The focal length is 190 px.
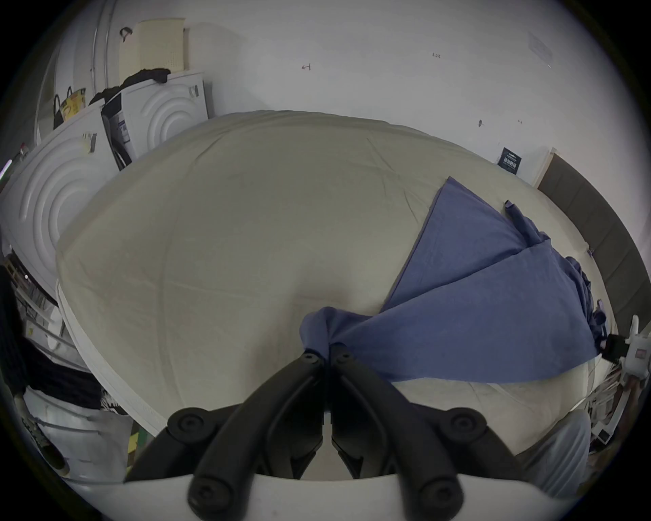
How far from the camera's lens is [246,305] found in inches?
5.97

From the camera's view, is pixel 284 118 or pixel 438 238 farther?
pixel 284 118

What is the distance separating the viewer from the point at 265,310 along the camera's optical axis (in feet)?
0.494

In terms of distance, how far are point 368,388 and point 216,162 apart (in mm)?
452

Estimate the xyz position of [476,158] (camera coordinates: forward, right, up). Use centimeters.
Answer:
(59.9, 67.0, 45.6)

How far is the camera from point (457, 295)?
159 mm

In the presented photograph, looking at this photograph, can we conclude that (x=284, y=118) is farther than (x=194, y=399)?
Yes

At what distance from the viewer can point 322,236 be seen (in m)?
0.208

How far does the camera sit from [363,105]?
2.559 feet

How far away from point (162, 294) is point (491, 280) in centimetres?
36.3

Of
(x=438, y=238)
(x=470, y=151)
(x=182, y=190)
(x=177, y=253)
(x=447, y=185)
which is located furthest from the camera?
(x=470, y=151)

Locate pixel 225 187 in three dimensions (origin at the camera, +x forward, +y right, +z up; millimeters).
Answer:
(268, -159, 118)

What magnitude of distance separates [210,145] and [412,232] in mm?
557

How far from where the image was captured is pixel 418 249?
0.204m

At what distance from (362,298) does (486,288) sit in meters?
0.148

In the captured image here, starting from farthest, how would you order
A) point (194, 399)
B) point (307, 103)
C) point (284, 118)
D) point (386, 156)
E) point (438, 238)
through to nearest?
point (307, 103), point (284, 118), point (386, 156), point (438, 238), point (194, 399)

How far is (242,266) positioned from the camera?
0.176 m

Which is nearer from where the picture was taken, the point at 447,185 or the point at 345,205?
the point at 345,205

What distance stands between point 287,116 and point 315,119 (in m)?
0.139

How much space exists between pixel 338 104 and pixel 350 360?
113.3 cm

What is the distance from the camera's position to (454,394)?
108 mm

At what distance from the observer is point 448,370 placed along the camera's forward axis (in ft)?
0.390

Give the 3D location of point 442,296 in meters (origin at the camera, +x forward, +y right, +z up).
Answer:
(0.156, 0.109, -0.033)
